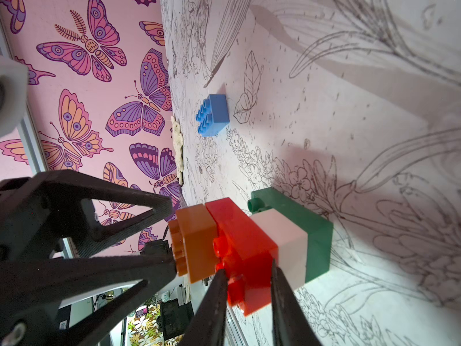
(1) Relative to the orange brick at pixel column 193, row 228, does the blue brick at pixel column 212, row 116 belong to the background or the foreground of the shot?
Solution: the background
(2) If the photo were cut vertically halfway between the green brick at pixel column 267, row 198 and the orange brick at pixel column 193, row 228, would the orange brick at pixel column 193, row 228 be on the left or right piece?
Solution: left
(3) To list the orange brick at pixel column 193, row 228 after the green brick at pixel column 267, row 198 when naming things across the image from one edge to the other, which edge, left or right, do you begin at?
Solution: right
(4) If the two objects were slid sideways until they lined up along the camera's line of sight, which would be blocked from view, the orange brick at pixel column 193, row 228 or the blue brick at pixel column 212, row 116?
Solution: the blue brick
